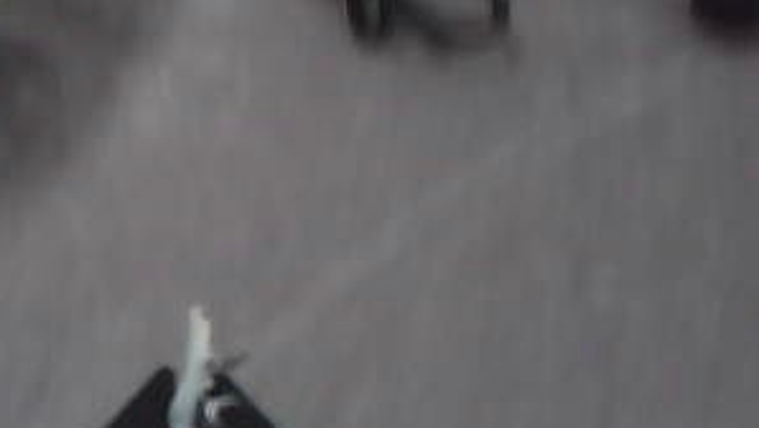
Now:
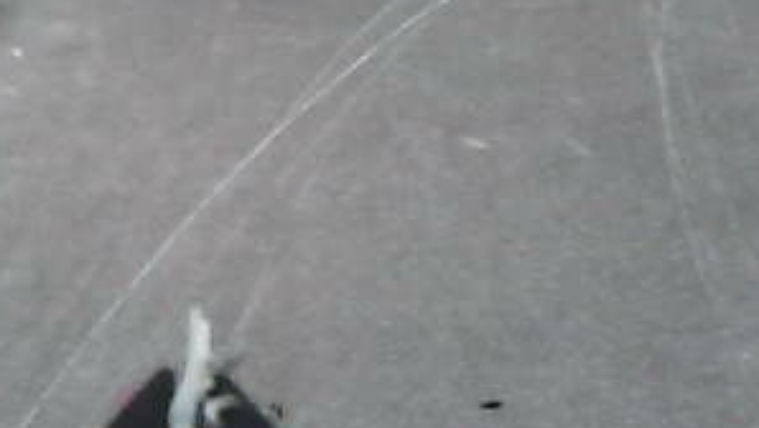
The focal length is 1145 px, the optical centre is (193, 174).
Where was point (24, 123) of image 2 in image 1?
[161, 157]
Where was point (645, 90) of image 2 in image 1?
out of view
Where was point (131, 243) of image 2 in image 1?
[246, 310]
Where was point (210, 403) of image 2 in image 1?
on the gripper
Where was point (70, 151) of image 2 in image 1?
[201, 197]
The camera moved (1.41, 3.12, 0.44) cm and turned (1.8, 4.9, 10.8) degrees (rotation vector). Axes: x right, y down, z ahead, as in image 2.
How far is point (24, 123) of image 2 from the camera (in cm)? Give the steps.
Same point in image 1: (161, 157)
Lens distortion: small
Corrected for the turn = (161, 157) rotated by (-1.8, -4.9, -10.8) degrees = (64, 208)
Shift in y = 208 - 123 = 85 px
Pixels from centre = 208 - 174 = 34 px
Depth = (focal length × move down - pixels from centre × move ahead) / shift = (1145 × 3.12 - 34 × 0.44) / 85 = (3572.4 - 14.96) / 85 = 3557.44 / 85 = 41.9 cm
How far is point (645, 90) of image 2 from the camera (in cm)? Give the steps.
Same point in image 1: out of view, so can't triangulate
Depth ≈ 39.7 cm
